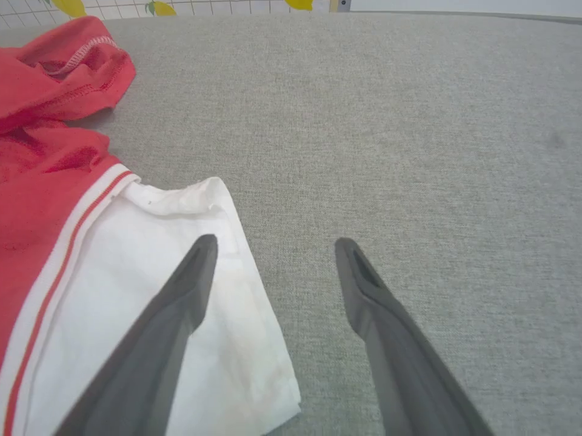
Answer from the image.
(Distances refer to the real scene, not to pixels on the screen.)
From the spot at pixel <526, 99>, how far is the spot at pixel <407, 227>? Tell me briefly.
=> Around 157 millimetres, point to point.
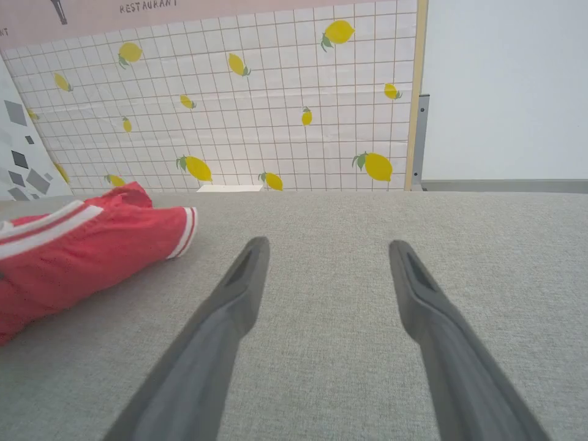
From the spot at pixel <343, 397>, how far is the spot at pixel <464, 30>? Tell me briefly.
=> Around 995 millimetres, point to point.
